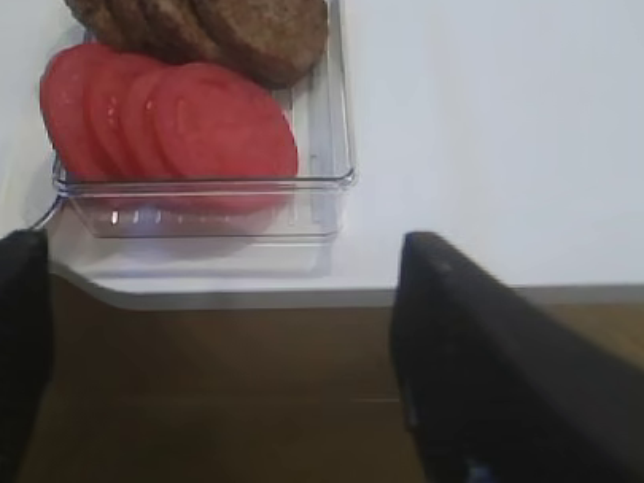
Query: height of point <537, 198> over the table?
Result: 0 cm
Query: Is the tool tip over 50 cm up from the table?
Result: No
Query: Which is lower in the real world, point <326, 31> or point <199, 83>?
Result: Point <326, 31>
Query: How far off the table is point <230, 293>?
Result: 0 cm
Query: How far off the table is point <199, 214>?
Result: 2 cm
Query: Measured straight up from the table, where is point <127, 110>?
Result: 5 cm
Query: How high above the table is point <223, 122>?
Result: 3 cm
